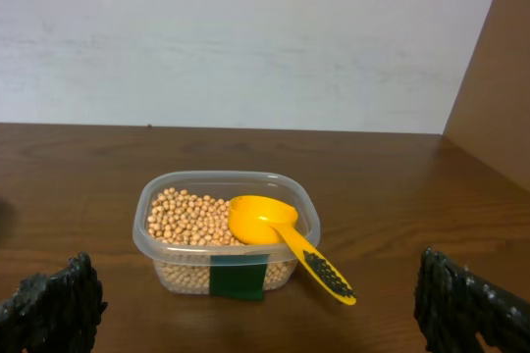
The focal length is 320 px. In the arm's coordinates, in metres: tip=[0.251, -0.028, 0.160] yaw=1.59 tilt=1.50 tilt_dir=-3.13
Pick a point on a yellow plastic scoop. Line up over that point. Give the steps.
Yellow plastic scoop: pixel (261, 217)
Where the gripper would land: below the image
Offset right in the image ≈ 0.015 m
Offset up in the image ≈ 0.169 m
Image right, in the arm's axes = (cos(yaw), sin(yaw)) = (cos(1.59), sin(1.59)) = (-0.019, 1.000)
Image up, in the arm's axes = (-sin(yaw), cos(yaw)) = (-1.000, -0.019)
Move = offset right × image right + offset up × image up = 0.015 × (-0.019, 1.000) + 0.169 × (-1.000, -0.019) = (-0.169, 0.012) m
Goal = tip + move = (0.251, -0.028) + (-0.169, 0.012) = (0.082, -0.016) m
Length of the move = √((-0.169)² + 0.012²) = 0.169 m
Already lined up (within 0.02 m)? 0.169 ≥ 0.02, so no
